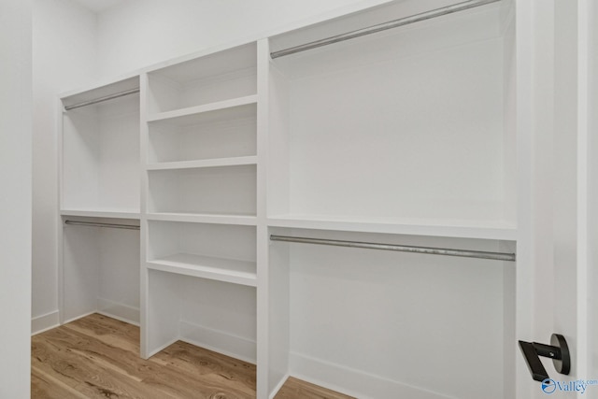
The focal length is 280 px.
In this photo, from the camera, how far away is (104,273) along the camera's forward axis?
2.72 meters

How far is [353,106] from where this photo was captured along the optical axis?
1.62 meters

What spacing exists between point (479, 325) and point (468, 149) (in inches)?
34.0

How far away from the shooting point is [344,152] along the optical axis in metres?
1.65

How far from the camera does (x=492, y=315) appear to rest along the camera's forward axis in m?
1.34

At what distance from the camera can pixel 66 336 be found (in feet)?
7.43

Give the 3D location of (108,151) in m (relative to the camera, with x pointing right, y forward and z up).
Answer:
(-1.82, 2.66, 0.46)

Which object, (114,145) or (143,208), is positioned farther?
(114,145)

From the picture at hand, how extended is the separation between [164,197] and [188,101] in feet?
2.53

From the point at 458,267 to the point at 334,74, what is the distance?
1.26m

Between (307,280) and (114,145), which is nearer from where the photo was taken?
(307,280)

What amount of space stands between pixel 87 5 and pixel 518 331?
4.00 meters

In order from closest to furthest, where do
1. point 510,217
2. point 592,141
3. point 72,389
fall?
1. point 592,141
2. point 510,217
3. point 72,389

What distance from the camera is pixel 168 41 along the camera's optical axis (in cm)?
233

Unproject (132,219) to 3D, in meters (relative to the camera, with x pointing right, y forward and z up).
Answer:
(-1.29, 2.16, -0.15)

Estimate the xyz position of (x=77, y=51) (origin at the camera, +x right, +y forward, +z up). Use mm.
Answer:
(-2093, 2627, 1392)

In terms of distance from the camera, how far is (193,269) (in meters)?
1.80

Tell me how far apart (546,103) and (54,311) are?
360 cm

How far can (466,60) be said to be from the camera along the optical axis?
136 centimetres

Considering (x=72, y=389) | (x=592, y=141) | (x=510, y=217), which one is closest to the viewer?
(x=592, y=141)

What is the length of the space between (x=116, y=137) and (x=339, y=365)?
2681mm

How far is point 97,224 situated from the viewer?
227cm

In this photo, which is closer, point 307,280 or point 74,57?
point 307,280
